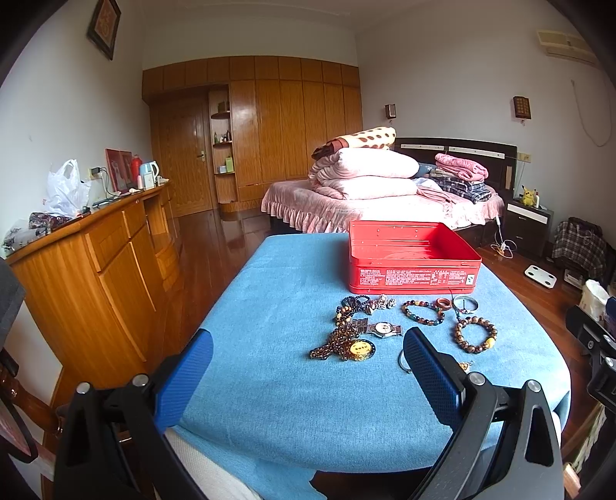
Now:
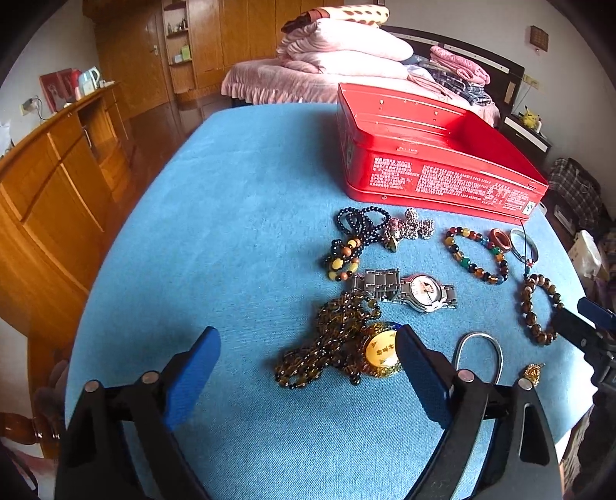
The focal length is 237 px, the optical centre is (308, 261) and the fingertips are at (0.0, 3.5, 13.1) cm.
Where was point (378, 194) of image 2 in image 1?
[365, 288]
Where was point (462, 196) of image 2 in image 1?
[415, 283]
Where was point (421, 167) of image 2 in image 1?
[386, 271]
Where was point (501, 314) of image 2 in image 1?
[435, 338]
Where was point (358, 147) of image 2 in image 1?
[351, 265]
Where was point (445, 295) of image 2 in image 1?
[395, 330]
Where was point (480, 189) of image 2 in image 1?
[426, 277]
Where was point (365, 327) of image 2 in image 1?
[350, 340]
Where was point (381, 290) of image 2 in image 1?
[359, 326]
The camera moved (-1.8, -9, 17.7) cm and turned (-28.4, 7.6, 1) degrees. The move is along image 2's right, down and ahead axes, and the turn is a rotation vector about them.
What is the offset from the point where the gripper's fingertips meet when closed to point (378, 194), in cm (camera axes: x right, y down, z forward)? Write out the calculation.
In image 1: (365, 288)
Lens distortion: small
Corrected for the turn = (365, 288) rotated by (28.4, -7.6, -1) degrees = (334, 166)
Parallax in x = 334 - 378 = -44 px
Pixels from centre = 334 - 308 = 26 px
Depth = (focal length * move right - pixels from centre * move ahead) / parallax = (237 * (-1.8) - 26 * 17.7) / (-44) = (-426.6 - 460.2) / (-44) = -886.8 / (-44) = 20.2 cm
Right of the camera ≈ 6.4 cm
Down from the camera ≈ -6.2 cm
From the fingertips = (right, down, depth) - fingertips = (6.4, -6.2, 20.2) - (0.0, 3.5, 13.1) = (6.4, -9.7, 7.1) cm
If I closed now, would that point be between the fingertips? no
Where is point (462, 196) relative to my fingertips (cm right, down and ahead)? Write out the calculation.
In image 1: (415, 283)
Lens distortion: too large to triangulate
Estimated depth ≈ 18.7 cm
Right of the camera ≈ 15.0 cm
Down from the camera ≈ -6.4 cm
From the fingertips = (right, down, depth) - fingertips = (15.0, -6.4, 18.7) - (0.0, 3.5, 13.1) = (15.0, -9.9, 5.6) cm
If I closed now, would that point be between the fingertips? no
